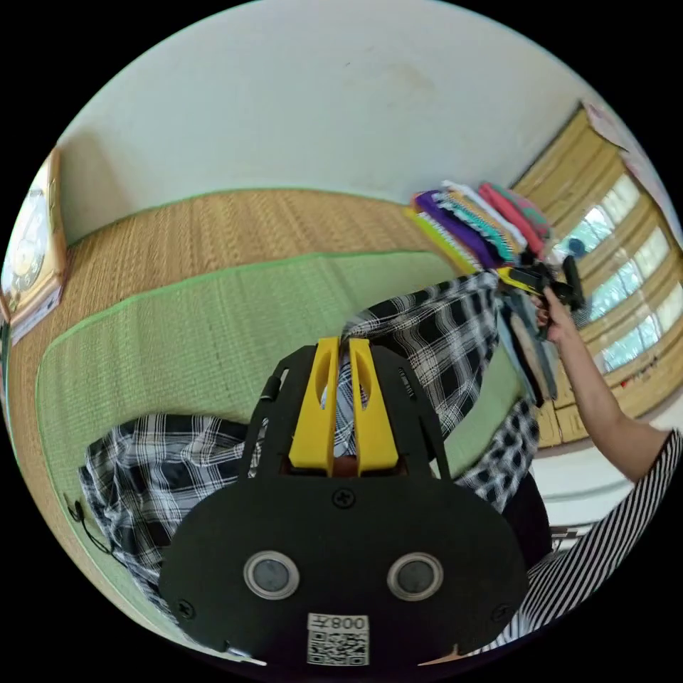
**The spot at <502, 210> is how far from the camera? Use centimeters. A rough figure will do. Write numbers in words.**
fifty-eight centimetres

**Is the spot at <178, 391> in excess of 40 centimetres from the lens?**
no

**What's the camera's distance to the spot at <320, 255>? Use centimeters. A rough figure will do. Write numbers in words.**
thirty-five centimetres

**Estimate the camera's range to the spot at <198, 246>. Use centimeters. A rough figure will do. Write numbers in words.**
twenty-six centimetres

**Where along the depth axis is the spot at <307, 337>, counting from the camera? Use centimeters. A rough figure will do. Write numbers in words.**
twenty-eight centimetres

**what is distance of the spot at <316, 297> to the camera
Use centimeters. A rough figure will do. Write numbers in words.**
thirty-one centimetres

